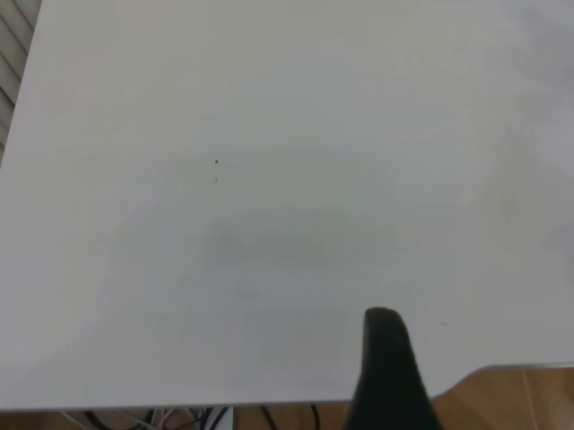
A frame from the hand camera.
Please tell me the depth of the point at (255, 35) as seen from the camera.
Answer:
638 millimetres
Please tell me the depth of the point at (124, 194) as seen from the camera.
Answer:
555 millimetres
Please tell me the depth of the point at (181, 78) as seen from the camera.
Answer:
616 millimetres
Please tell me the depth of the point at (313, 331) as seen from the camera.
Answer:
488 millimetres
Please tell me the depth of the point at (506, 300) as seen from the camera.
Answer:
493 millimetres
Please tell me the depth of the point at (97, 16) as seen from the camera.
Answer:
660 millimetres
